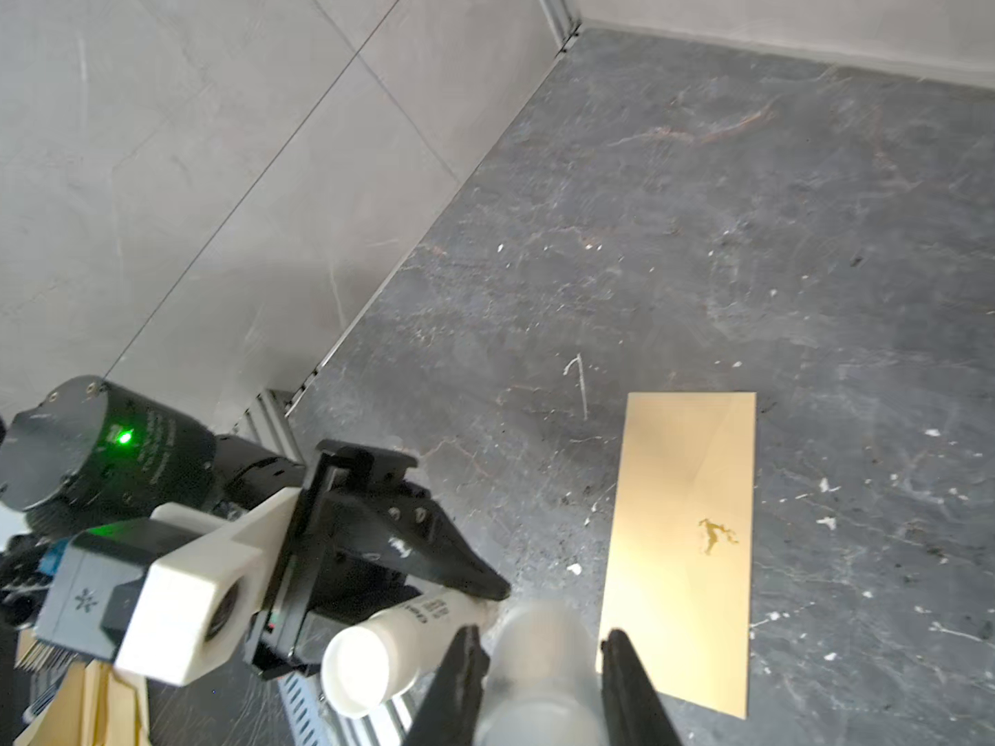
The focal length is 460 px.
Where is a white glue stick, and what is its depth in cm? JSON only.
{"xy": [379, 653], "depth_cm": 14.5}
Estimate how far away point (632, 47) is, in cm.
61.9
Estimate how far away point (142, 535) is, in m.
0.147
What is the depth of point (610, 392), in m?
0.447
